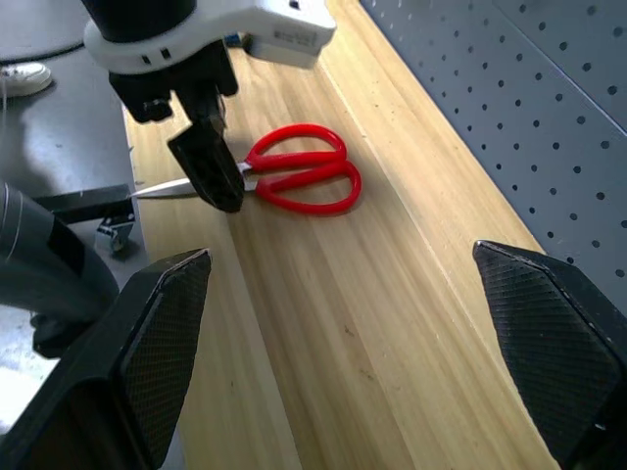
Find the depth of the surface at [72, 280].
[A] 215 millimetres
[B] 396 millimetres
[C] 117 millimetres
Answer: [B] 396 millimetres
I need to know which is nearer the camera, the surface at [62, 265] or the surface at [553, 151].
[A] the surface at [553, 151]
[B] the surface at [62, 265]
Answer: [A] the surface at [553, 151]
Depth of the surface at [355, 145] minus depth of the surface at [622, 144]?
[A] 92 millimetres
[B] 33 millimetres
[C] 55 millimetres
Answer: [A] 92 millimetres
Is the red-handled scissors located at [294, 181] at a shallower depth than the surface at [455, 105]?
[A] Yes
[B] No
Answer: [A] Yes
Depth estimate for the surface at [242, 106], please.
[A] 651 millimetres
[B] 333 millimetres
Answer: [B] 333 millimetres
